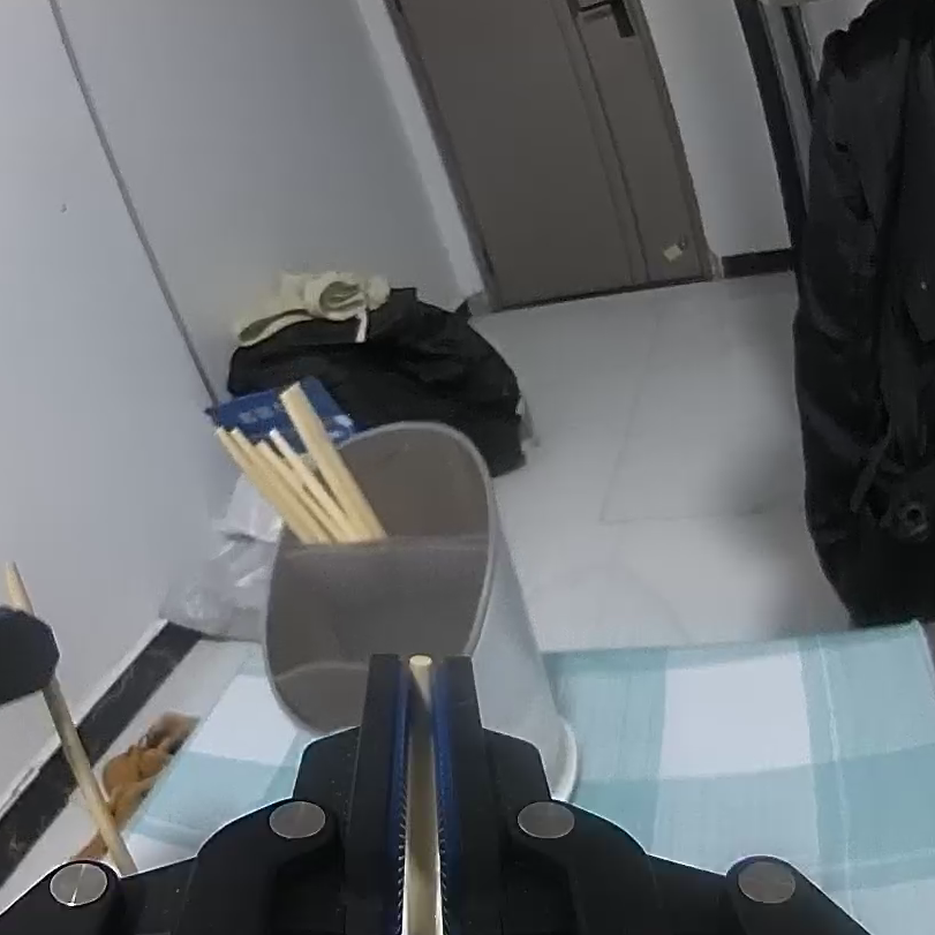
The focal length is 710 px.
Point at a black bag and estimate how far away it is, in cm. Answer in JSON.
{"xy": [419, 367], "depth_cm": 138.4}
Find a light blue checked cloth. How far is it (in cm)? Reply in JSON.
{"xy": [804, 752], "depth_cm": 28.3}
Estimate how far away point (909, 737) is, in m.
0.261
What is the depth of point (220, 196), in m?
1.487
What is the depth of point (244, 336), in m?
1.455
